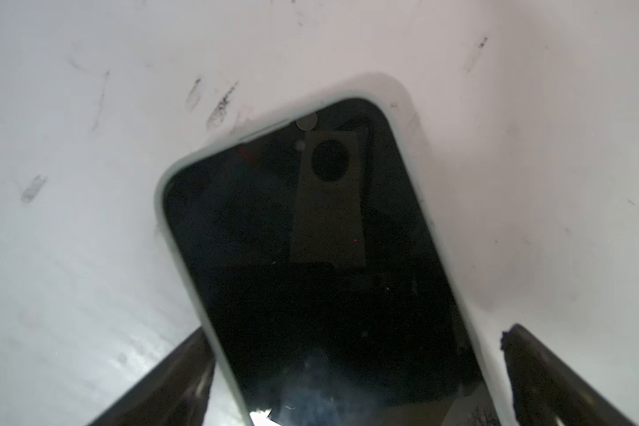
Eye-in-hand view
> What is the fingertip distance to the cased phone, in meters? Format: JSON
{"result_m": 0.028}
